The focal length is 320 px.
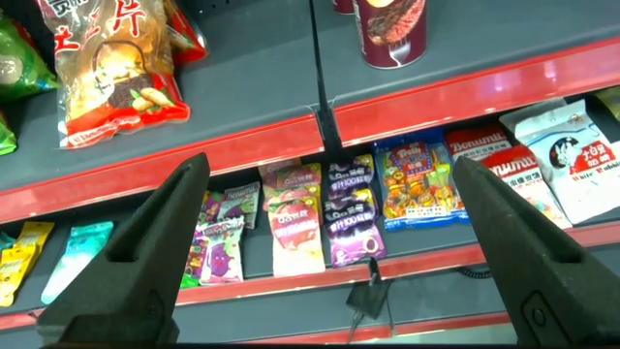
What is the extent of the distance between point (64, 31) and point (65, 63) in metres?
0.039

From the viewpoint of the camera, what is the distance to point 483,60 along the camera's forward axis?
0.281 meters

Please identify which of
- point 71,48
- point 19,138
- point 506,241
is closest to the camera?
point 506,241

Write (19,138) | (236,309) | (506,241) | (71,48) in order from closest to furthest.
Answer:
1. (506,241)
2. (71,48)
3. (19,138)
4. (236,309)

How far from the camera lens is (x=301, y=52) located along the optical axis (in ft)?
1.232

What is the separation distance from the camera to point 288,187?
2.497 ft

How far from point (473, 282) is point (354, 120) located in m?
0.854

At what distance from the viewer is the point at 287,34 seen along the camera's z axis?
1.354 feet

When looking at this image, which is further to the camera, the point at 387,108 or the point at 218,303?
the point at 218,303

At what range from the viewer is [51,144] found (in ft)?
1.393

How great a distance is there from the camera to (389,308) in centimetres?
96.5

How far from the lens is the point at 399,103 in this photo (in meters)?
0.291

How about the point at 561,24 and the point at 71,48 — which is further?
the point at 71,48

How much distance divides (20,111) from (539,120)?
949mm

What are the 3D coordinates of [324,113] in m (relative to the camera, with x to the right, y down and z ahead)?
(0.014, -0.065, 0.312)

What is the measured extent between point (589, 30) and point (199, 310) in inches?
45.98

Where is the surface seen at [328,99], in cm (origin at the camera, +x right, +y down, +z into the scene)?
(1.8, -7.8, 30.7)

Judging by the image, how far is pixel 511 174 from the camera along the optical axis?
0.609 m

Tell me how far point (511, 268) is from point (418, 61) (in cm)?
25.7

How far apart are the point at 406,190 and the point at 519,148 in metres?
0.238

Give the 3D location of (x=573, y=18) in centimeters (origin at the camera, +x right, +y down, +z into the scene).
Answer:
(23.6, -14.4, 28.1)

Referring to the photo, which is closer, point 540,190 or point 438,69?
point 438,69

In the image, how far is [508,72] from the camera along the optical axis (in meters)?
0.274
